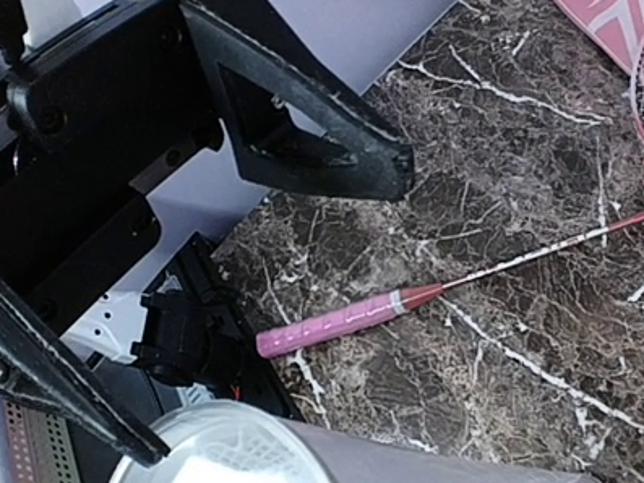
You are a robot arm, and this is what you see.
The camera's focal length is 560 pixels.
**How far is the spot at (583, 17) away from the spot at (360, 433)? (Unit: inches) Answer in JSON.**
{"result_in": 19.4}

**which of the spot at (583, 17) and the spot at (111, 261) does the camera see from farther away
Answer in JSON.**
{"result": "spot at (583, 17)"}

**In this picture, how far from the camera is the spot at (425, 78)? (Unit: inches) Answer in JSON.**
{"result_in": 25.2}

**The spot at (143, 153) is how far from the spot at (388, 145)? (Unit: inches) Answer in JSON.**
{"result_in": 3.2}

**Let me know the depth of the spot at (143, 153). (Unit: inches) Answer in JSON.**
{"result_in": 6.4}

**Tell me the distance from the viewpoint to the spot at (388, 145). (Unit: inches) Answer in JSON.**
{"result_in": 4.6}

